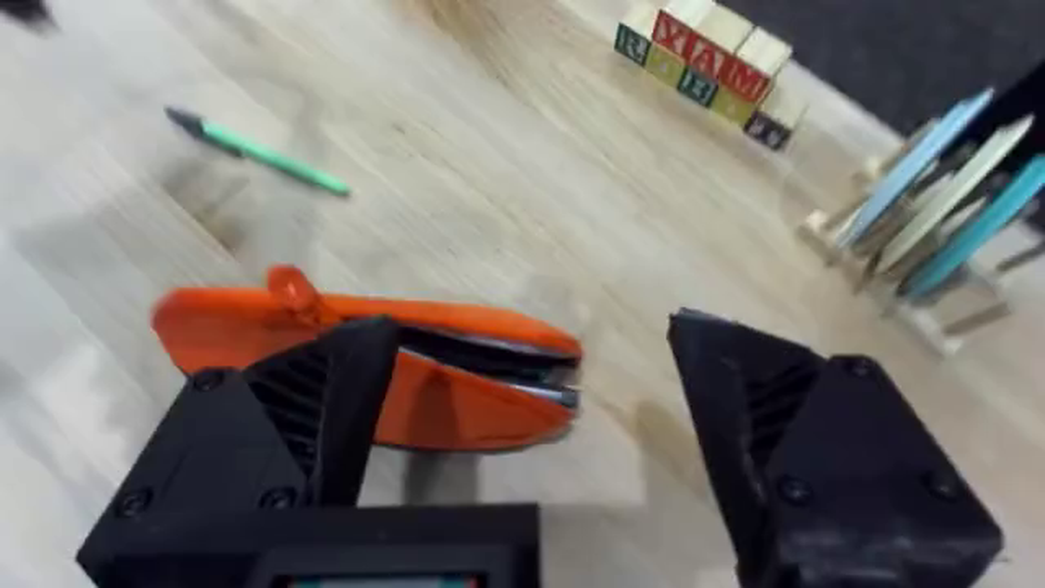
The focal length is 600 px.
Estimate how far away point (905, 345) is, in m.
0.404
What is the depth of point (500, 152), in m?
0.437
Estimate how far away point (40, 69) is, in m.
0.441
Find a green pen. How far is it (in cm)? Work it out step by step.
Position in the image: (213, 133)
Edge pixels: (167, 113), (347, 193)
Size in pixels = √((347 - 167)² + (193 - 113)²) = 197 px
Actual size ≈ 14.4 cm
Depth = focal length × actual size / size in pixels = 600 × 14.4 / 197 = 43.9 cm
